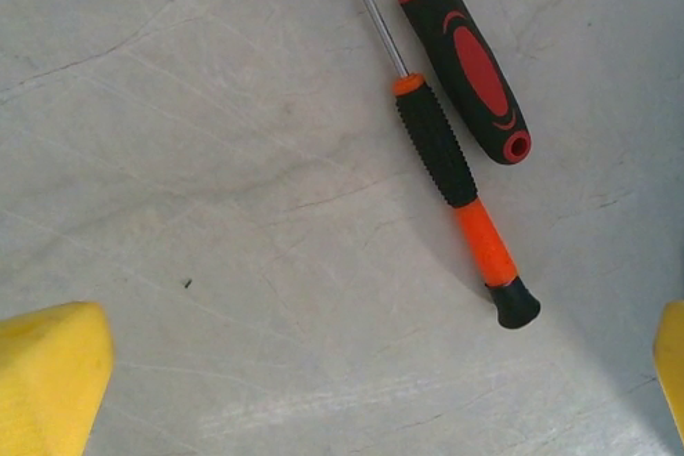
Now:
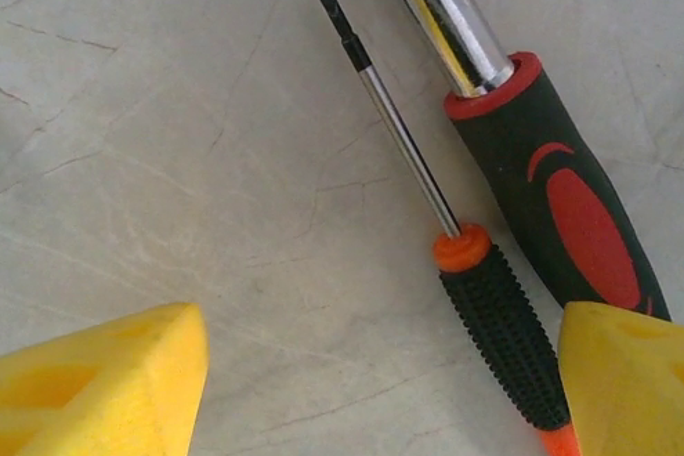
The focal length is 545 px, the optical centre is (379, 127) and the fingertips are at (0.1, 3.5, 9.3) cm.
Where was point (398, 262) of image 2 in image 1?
[370, 99]
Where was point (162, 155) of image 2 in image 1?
[239, 21]
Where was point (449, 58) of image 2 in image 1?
out of view
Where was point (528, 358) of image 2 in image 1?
[448, 155]
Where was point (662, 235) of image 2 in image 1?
[526, 98]
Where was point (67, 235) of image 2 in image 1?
[178, 65]
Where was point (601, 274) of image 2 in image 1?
[485, 91]
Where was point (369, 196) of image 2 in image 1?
[354, 56]
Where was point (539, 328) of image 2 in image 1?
[454, 139]
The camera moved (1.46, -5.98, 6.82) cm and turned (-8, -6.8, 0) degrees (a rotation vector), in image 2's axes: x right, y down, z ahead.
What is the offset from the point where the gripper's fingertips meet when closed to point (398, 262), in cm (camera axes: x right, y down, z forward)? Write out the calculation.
Same point in image 1: (370, 99)
Lens distortion: small
With the camera's turn undone = (370, 99) rotated by (8, 6.8, 0) degrees = (435, 21)
Parallax in y = 21 - 262 = -241 px
Pixels from centre = 21 - 127 = -106 px
Depth = (focal length × move down - pixels from centre × move ahead) / parallax = (545 × (-5.98) - (-106) × 6.82) / (-241) = (-3259.1 - (-722.92)) / (-241) = -2536.18 / (-241) = 10.5 cm
Right of the camera = (x - centre x) × depth / focal length = (398 - 379) × 10.5 / 545 = 0.4 cm
Down from the camera = (y - centre y) × depth / focal length = (262 - 127) × 10.5 / 545 = 2.6 cm
From the fingertips = (right, down, depth) - fingertips = (0.4, 2.6, 10.5) - (0.1, 3.5, 9.3) = (0.3, -0.9, 1.2) cm
Between the fingers? maybe
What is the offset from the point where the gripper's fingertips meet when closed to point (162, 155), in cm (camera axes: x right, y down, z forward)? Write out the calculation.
Same point in image 1: (239, 21)
Lens distortion: small
With the camera's turn undone = (239, 21) rotated by (8, 6.8, 0) degrees = (302, -57)
Parallax in y = -57 - 155 = -212 px
Pixels from centre = -57 - 127 = -184 px
Depth = (focal length × move down - pixels from centre × move ahead) / parallax = (545 × (-5.98) - (-184) × 6.82) / (-212) = (-3259.1 - (-1254.88)) / (-212) = -2004.22 / (-212) = 9.5 cm
Right of the camera = (x - centre x) × depth / focal length = (162 - 379) × 9.5 / 545 = -3.8 cm
Down from the camera = (y - centre y) × depth / focal length = (155 - 127) × 9.5 / 545 = 0.5 cm
From the fingertips = (right, down, depth) - fingertips = (-3.8, 0.5, 9.5) - (0.1, 3.5, 9.3) = (-3.9, -3.0, 0.2) cm
Between the fingers? no
